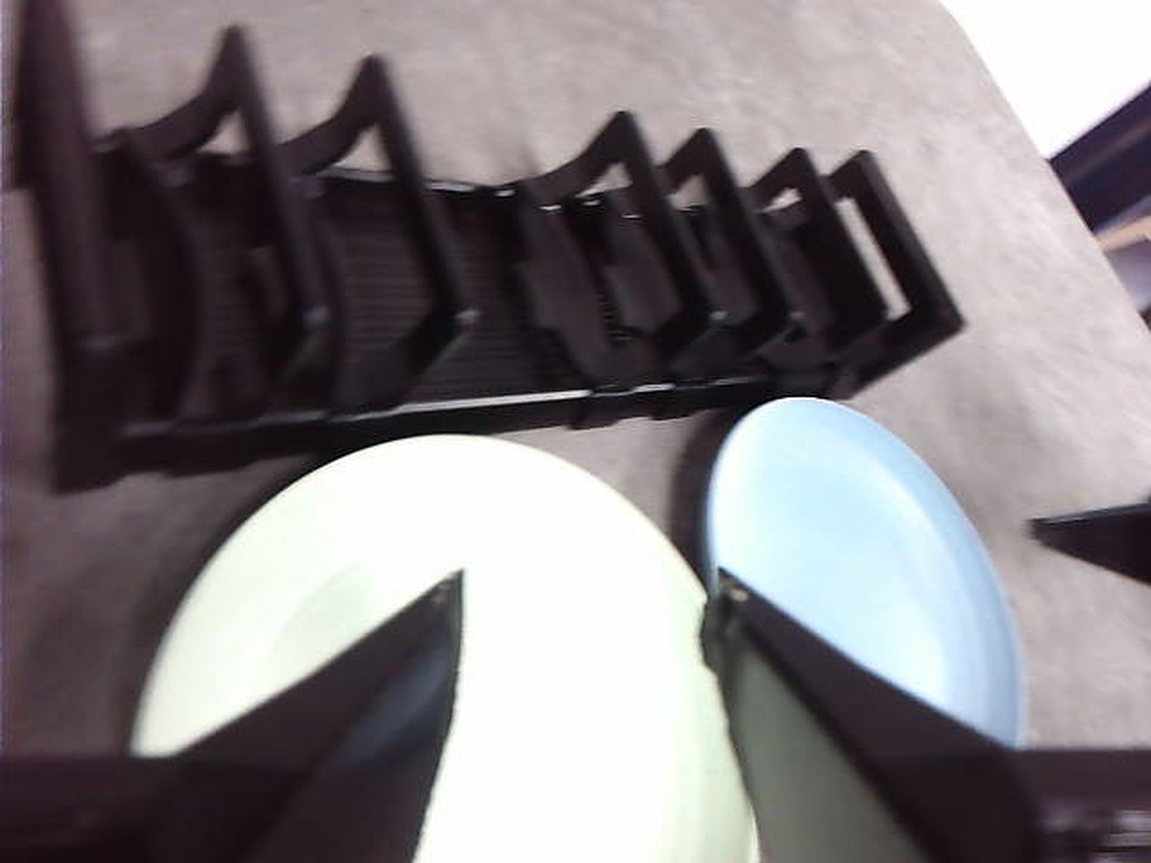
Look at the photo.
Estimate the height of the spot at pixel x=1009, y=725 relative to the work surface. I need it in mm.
The spot at pixel x=1009, y=725 is 15 millimetres above the work surface.
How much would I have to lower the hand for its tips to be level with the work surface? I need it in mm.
The fingertips are 158 millimetres off the work surface.
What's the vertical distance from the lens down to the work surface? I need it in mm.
The camera is 259 millimetres above the work surface.
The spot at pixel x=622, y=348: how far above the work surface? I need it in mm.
Measured up from the work surface, the spot at pixel x=622, y=348 is at 30 millimetres.
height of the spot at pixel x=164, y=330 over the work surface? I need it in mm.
The spot at pixel x=164, y=330 is 23 millimetres above the work surface.
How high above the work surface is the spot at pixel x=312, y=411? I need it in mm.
Measured up from the work surface, the spot at pixel x=312, y=411 is at 22 millimetres.
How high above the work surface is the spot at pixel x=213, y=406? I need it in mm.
Relative to the work surface, the height of the spot at pixel x=213, y=406 is 24 millimetres.
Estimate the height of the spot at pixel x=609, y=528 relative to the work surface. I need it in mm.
The spot at pixel x=609, y=528 is 18 millimetres above the work surface.
